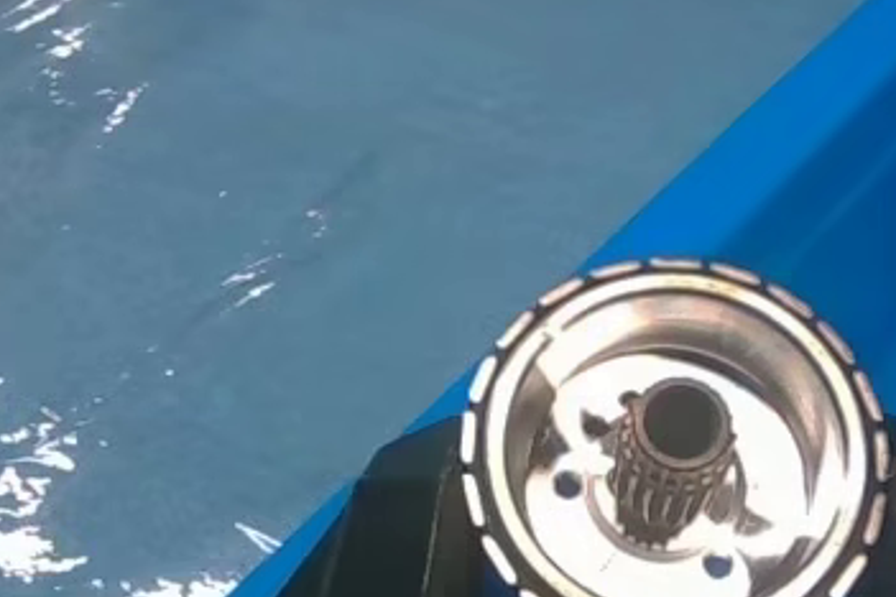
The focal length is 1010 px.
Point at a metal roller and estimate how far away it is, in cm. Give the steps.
Pixel: (675, 434)
Opposite edges: (463, 464), (887, 464)
Size in the image = 887 - 463 = 424 px
Physical size: about 3.8 cm
Depth = focal length * physical size / size in the image = 1010 * 3.8 / 424 = 9.1 cm
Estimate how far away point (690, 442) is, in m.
0.091
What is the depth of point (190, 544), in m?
0.188
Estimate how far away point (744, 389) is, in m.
0.096
